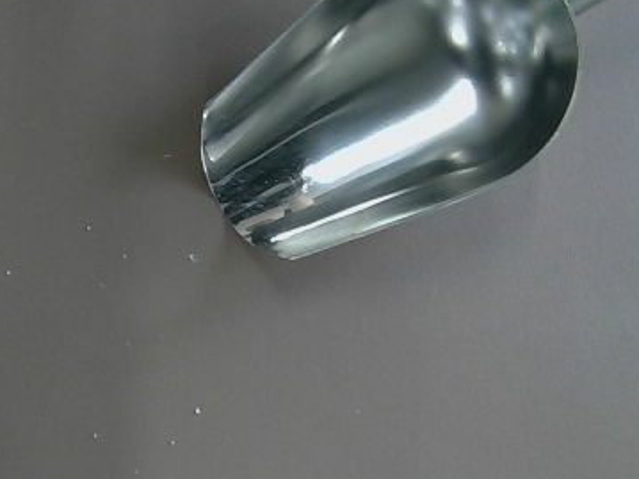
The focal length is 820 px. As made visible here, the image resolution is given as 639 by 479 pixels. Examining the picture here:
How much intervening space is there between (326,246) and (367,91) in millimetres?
61

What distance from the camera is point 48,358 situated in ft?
1.061

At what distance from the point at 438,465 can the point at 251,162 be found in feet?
0.469

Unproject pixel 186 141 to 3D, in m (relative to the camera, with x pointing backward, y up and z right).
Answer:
(-0.336, 0.040, -0.055)

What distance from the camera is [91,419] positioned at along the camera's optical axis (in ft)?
1.060

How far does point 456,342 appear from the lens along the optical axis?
0.339 meters

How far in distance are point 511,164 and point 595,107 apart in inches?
2.49

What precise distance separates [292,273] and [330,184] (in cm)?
4.2

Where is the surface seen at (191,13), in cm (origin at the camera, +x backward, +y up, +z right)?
(-34.0, 9.3, -5.3)

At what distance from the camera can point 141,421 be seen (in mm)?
325

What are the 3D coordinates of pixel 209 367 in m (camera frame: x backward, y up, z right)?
(-0.329, -0.052, -0.045)

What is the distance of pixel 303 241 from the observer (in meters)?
0.321

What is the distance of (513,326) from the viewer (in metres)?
0.342

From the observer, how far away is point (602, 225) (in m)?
0.349

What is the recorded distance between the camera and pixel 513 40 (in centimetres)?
31.5

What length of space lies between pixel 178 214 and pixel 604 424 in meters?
0.193

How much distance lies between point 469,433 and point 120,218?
166mm

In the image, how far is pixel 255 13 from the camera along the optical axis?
34.3cm
